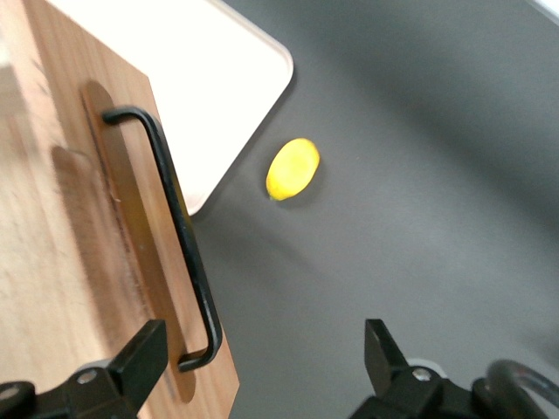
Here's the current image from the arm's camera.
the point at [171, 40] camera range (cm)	45
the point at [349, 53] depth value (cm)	44
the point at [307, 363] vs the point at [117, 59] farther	point at [307, 363]
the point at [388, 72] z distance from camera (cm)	43
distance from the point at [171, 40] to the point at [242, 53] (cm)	10
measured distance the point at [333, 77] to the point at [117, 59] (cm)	28
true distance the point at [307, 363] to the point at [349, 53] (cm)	43
